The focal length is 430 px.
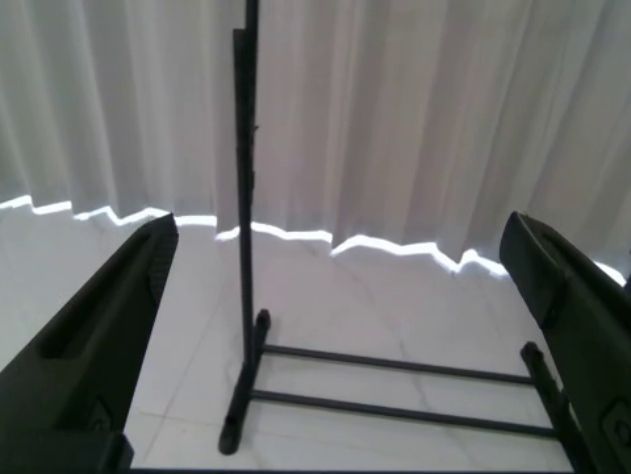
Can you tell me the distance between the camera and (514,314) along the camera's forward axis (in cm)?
127.5

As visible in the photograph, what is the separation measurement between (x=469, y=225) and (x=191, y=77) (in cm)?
102.3

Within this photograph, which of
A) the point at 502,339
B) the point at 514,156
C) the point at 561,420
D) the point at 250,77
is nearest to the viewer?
the point at 250,77

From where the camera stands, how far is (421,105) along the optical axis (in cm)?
129.2

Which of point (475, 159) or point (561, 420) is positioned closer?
point (561, 420)

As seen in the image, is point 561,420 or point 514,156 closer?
point 561,420

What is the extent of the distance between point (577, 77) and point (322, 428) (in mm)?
1156

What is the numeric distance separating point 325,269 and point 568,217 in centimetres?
82.9

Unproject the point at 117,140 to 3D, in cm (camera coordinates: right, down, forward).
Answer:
(-67.2, -33.0, 142.4)

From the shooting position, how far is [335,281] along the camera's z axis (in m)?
1.335

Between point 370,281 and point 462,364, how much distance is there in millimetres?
380

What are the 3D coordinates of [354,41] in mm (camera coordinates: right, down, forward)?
(113, -560, 1213)

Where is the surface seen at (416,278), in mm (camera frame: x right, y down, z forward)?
(329, 135, 1382)

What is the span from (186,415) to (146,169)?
36.94 inches

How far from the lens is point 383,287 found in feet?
4.363

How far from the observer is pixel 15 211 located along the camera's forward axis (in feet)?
4.962

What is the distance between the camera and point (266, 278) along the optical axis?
132.2cm

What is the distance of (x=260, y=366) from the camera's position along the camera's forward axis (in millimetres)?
1016

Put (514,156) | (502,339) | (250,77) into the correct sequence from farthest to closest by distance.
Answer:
(514,156), (502,339), (250,77)

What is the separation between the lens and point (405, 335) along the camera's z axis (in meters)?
1.159

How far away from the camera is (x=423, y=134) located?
133.2 cm

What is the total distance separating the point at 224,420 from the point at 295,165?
0.858m

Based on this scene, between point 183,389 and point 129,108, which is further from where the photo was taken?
point 129,108
